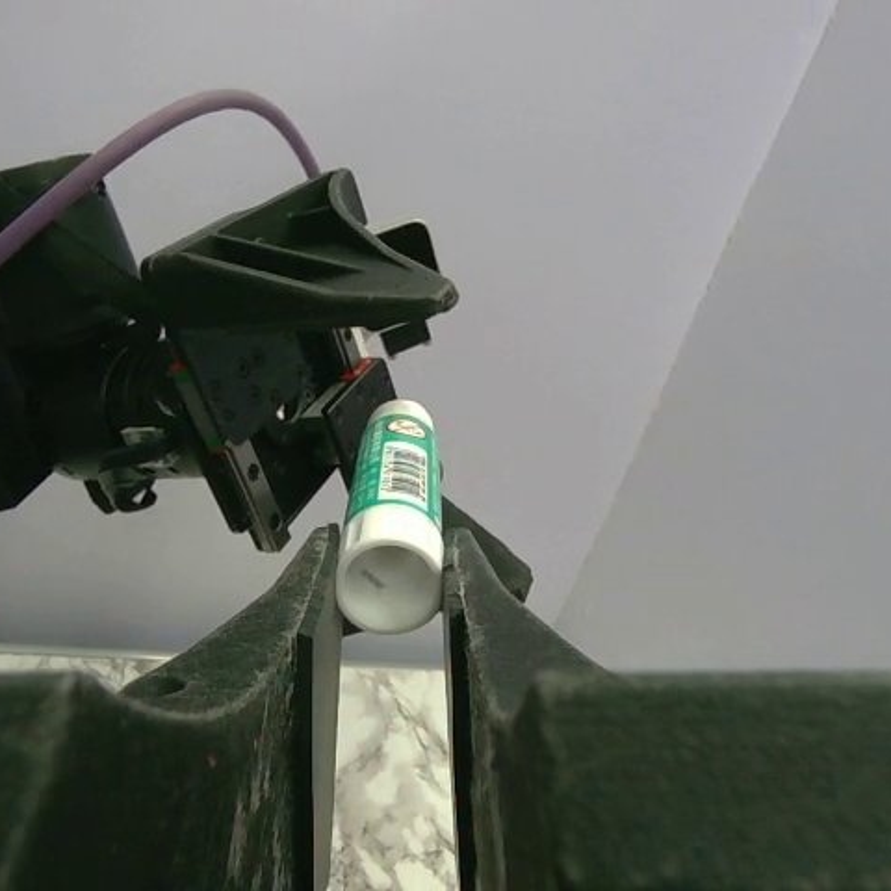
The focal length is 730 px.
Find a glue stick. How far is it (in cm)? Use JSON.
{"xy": [390, 555], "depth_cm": 12.4}
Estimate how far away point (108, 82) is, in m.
0.545
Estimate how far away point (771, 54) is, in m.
0.693
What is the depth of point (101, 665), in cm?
71.7
